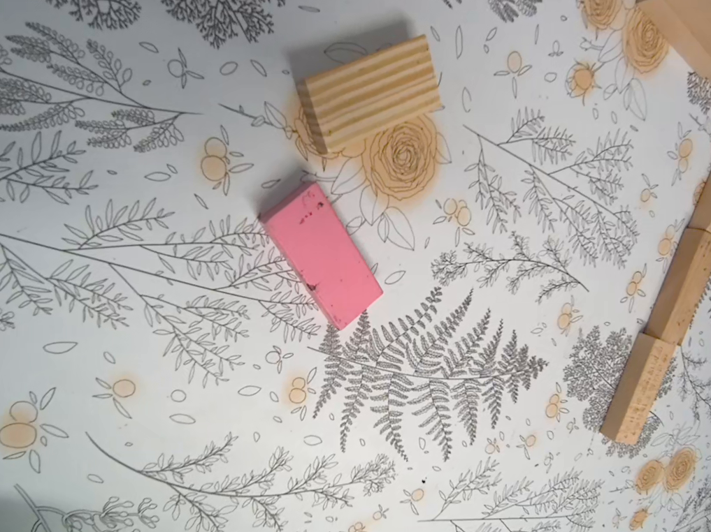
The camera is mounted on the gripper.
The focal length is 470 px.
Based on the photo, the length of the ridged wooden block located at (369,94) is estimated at 6.3cm.
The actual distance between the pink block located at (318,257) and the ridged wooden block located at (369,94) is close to 6.9cm.
